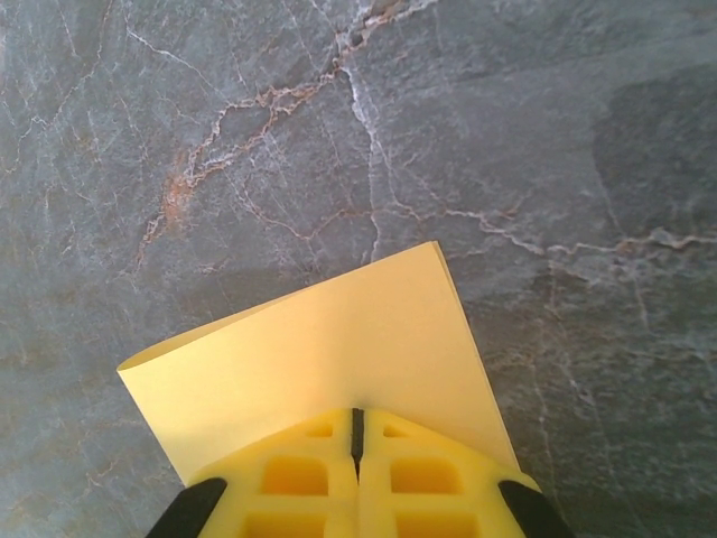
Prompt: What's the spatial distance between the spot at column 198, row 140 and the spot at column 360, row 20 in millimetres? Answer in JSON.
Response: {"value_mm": 51}

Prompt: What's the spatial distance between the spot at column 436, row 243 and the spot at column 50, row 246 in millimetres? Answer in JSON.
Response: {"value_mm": 160}

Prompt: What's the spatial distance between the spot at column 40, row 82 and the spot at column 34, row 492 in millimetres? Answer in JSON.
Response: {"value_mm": 222}

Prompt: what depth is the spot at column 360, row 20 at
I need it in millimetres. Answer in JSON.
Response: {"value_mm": 76}

